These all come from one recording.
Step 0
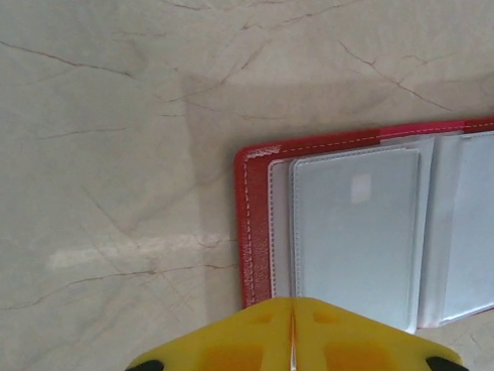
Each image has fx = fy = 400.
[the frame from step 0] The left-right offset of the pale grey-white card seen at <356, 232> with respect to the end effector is 25 mm to the right.
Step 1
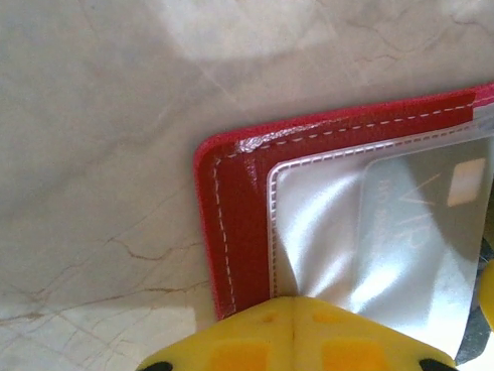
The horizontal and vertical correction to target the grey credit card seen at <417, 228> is 29 mm to the right and 18 mm up.
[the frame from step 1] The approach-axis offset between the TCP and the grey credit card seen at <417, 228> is 10 mm.
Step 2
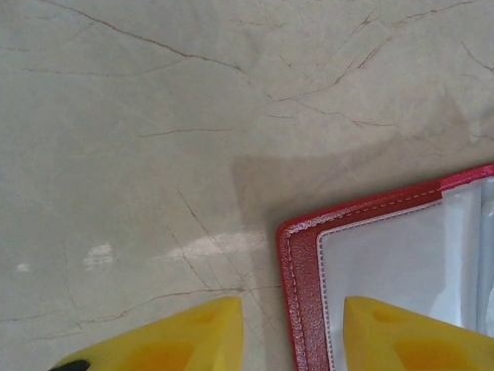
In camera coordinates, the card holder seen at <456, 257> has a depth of 138 mm.
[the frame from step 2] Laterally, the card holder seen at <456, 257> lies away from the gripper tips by 58 mm to the right.
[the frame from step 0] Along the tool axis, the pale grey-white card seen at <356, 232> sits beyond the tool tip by 60 mm.
